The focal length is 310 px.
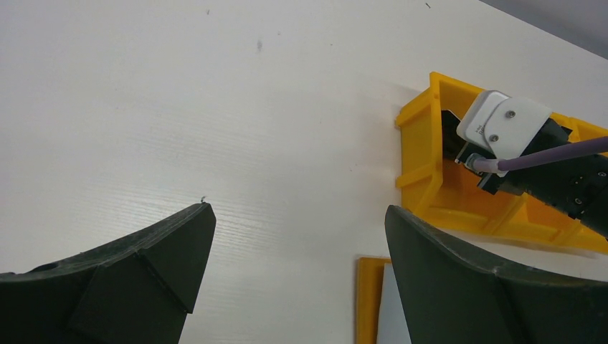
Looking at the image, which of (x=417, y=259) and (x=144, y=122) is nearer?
(x=417, y=259)

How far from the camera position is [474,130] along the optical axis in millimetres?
234

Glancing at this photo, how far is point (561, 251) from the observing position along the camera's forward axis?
18.12 inches

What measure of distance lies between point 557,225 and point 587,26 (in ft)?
1.685

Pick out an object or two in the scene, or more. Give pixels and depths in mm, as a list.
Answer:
- holder (417, 154): 367 mm

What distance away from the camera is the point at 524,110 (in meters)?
0.221

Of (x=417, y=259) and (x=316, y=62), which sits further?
(x=316, y=62)

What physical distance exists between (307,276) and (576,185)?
0.825 ft

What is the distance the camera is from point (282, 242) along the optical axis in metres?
0.329

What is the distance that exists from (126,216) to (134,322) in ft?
0.782

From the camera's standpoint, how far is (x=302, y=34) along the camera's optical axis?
1.365ft

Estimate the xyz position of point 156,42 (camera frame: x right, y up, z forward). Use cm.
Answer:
(-17.0, 14.9, 34.5)

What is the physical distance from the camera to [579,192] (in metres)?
0.247

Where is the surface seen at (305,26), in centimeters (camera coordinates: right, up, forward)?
(-0.3, 20.2, 42.1)

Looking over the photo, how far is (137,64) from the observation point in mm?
331

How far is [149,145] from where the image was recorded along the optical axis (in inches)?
12.30

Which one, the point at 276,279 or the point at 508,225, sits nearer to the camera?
the point at 276,279

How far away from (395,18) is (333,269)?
394mm
